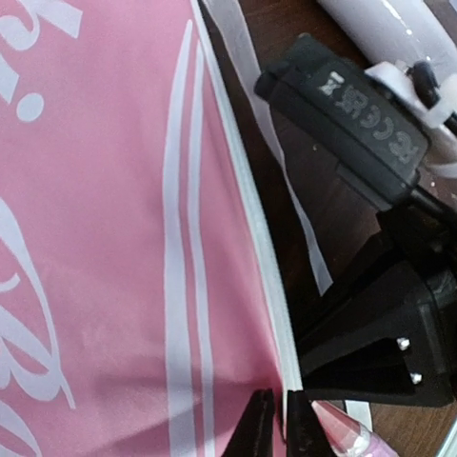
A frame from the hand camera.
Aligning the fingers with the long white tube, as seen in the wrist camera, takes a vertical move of 14 centimetres up.
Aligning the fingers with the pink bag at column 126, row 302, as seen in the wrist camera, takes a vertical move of 2 centimetres up.
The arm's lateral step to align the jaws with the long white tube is 8 centimetres to the right.
